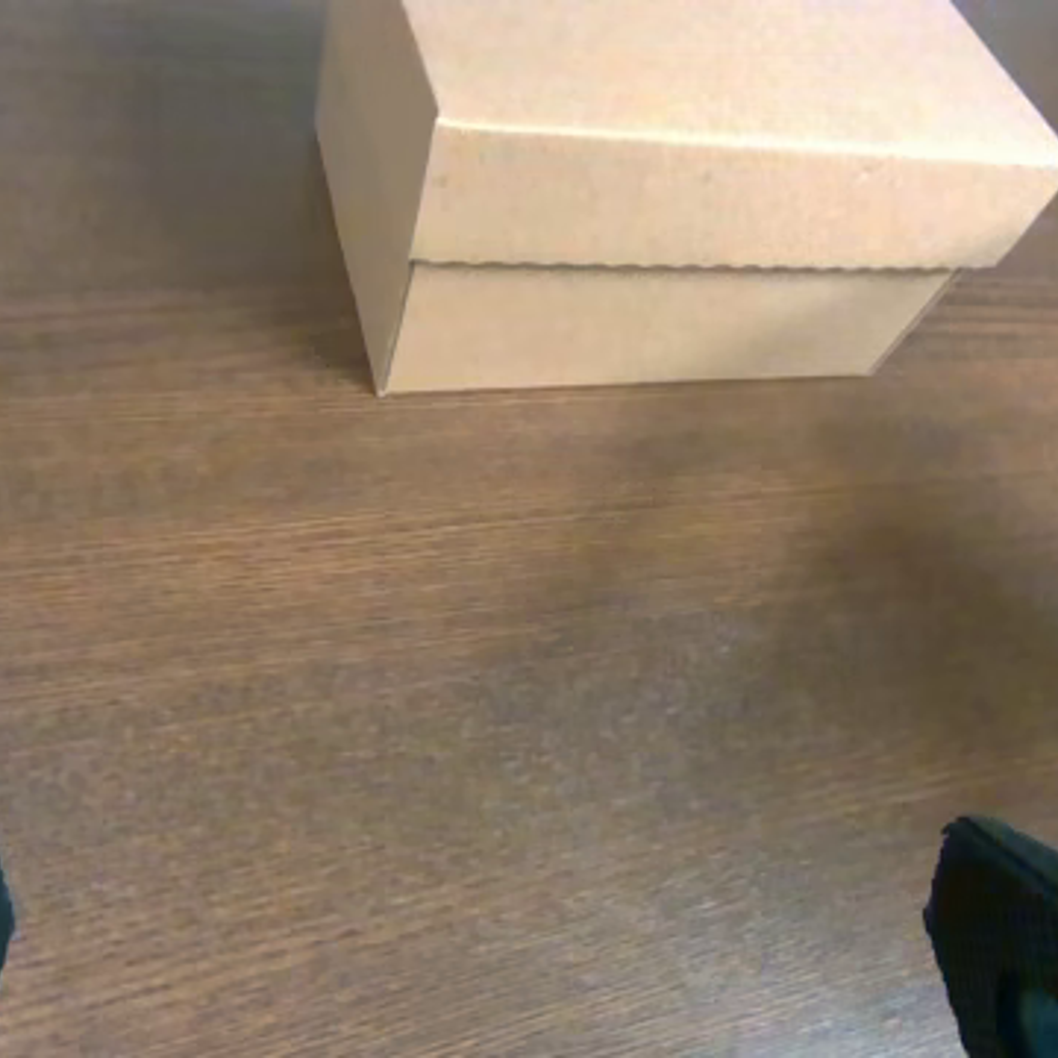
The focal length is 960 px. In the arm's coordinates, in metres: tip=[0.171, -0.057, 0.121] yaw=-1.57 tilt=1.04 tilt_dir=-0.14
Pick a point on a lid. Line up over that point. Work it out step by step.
Lid: pixel (768, 133)
Spot straight below the gripper: (324, 1011)
Offset right in the image ≈ 0.083 m
Offset up in the image ≈ 0.196 m
Image right, in the arm's axes = (cos(yaw), sin(yaw)) = (cos(-1.57), sin(-1.57)) = (0.001, -1.000)
Image up, in the arm's axes = (-sin(yaw), cos(yaw)) = (1.000, 0.001)
Move = offset right × image right + offset up × image up = 0.083 × (0.001, -1.000) + 0.196 × (1.000, 0.001) = (0.196, -0.083) m
Goal = tip + move = (0.171, -0.057) + (0.196, -0.083) = (0.367, -0.140) m
Distance to move = √(0.196² + (-0.083)²) = 0.213 m
Lined up to begin with (within 0.02 m)? 0.213 ≥ 0.02, so no
